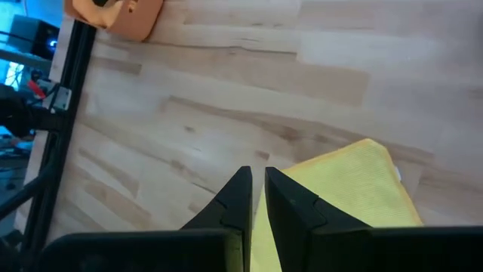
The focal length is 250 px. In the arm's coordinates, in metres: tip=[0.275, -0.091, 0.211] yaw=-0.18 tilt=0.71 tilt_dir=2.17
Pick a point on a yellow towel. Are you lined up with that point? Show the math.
Yellow towel: at (349, 174)
Where the gripper would land, going straight down: (343, 169)
Gap right in the picture ≈ 0.007 m
Gap up in the picture ≈ -0.007 m
Picture right, in the arm's axes = (cos(yaw), sin(yaw)) = (cos(-0.18), sin(-0.18)) = (0.984, -0.179)
Picture up, in the arm's axes = (-sin(yaw), cos(yaw)) = (0.179, 0.984)
Move = gap right × picture right + gap up × picture up = 0.007 × (0.984, -0.179) + (-0.007) × (0.179, 0.984) = (0.006, -0.008) m
Goal = tip + move = (0.275, -0.091) + (0.006, -0.008) = (0.281, -0.099) m
Distance to move = √(0.006² + (-0.008)²) = 0.010 m
Lined up (within 0.02 m)? 0.010 < 0.02, so yes
